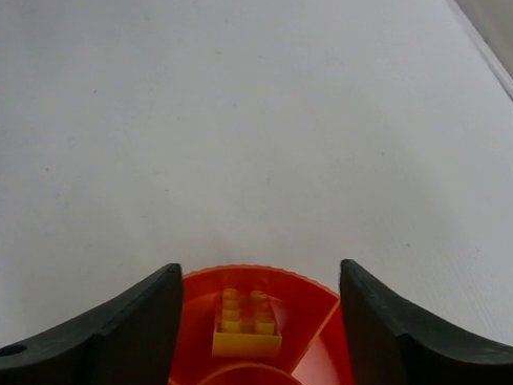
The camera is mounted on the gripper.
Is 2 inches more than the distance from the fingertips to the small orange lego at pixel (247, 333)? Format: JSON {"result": true}
